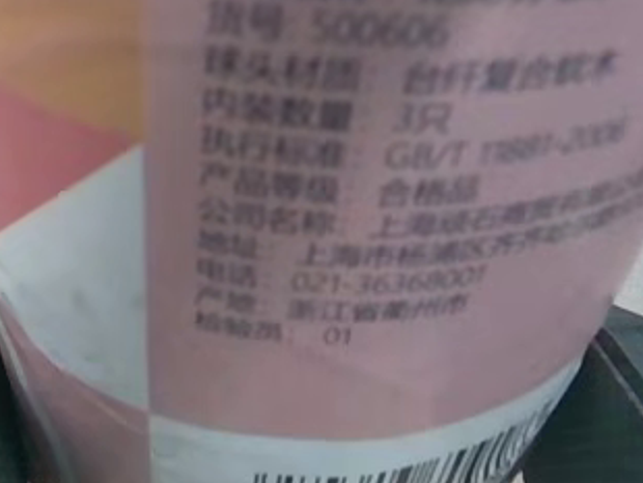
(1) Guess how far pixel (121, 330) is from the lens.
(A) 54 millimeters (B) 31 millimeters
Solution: (A) 54 millimeters
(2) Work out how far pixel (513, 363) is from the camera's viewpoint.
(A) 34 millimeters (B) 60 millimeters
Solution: (B) 60 millimeters
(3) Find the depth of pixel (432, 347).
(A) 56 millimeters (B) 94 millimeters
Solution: (A) 56 millimeters
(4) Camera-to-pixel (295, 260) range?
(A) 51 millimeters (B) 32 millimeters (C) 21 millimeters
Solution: (A) 51 millimeters
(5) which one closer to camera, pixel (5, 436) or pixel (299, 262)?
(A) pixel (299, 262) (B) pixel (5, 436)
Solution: (A) pixel (299, 262)
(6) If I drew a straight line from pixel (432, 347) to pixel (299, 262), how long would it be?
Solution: 12 millimeters.
